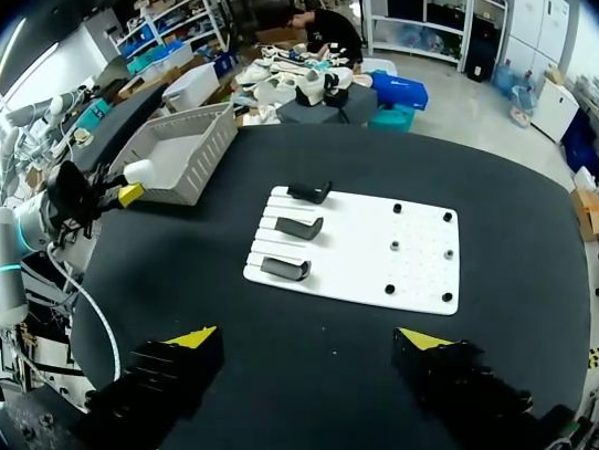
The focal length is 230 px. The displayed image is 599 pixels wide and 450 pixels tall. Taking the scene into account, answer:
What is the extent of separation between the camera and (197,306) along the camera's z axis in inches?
12.57

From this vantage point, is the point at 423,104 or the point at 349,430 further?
the point at 423,104

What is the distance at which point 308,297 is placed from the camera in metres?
0.30

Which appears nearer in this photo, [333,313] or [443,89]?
[333,313]

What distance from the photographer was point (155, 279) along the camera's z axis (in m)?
0.36

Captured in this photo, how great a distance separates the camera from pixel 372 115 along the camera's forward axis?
80.5 cm

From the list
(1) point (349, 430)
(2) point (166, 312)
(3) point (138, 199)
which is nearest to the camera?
(1) point (349, 430)

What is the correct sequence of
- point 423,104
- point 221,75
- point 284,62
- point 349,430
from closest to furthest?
point 349,430 < point 284,62 < point 423,104 < point 221,75

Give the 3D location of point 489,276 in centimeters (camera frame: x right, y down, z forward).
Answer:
(27.5, 6.9, 25.0)

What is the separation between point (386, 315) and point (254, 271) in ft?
0.62

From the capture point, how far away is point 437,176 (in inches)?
13.68

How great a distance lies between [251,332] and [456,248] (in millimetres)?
311

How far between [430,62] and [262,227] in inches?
125.61

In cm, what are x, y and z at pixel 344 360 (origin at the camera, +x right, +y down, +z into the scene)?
(5.4, 16.6, 24.7)

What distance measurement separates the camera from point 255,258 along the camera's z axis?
1.085ft

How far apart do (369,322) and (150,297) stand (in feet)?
1.20

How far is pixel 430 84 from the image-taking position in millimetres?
1785

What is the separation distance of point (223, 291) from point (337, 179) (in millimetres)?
253

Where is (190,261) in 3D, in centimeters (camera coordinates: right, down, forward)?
(-18.5, 5.9, 36.1)

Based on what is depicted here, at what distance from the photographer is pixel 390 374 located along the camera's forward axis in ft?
0.74

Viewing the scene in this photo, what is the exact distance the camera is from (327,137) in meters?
0.44

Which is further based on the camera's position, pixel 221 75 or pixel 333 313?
pixel 221 75

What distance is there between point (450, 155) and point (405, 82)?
106.5 cm
